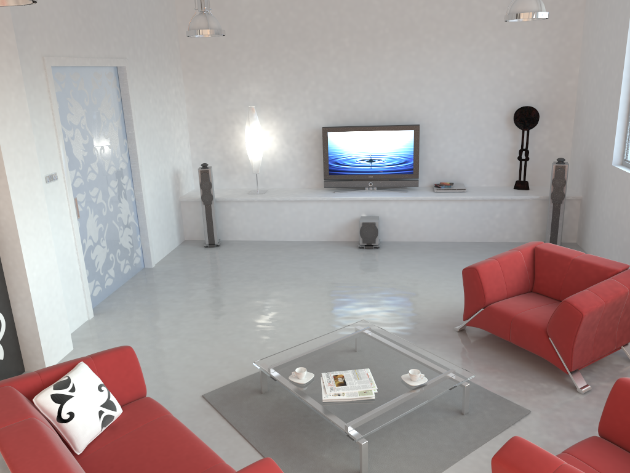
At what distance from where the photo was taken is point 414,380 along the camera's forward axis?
370 centimetres

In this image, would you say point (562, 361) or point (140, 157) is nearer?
point (562, 361)

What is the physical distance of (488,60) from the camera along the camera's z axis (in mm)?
7366

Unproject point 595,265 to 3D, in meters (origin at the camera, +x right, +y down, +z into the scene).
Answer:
(2.31, 0.24, 4.49)

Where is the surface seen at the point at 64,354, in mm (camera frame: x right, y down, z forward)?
(-2223, 1045, 4838)

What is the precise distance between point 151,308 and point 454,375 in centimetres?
337

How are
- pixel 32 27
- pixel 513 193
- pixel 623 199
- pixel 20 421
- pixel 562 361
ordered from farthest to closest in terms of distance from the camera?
pixel 513 193
pixel 623 199
pixel 32 27
pixel 562 361
pixel 20 421

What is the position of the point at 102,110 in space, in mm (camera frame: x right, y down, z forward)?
(-2335, -1382, 5992)

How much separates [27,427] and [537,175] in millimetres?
7027

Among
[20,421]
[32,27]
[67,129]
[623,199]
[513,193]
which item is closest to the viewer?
[20,421]

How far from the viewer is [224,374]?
4.45 meters

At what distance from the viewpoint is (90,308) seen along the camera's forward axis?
5567 mm

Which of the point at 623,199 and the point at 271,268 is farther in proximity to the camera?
the point at 271,268

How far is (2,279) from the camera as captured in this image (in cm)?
435

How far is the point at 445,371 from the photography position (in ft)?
12.6

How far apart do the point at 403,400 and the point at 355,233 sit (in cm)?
435

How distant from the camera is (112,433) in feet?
10.4

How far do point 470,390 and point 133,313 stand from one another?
3463 mm

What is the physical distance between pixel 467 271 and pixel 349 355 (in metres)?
1.37

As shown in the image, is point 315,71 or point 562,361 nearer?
point 562,361

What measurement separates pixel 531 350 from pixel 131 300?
4.09m

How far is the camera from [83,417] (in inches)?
120

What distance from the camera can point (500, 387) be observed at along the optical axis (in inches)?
163
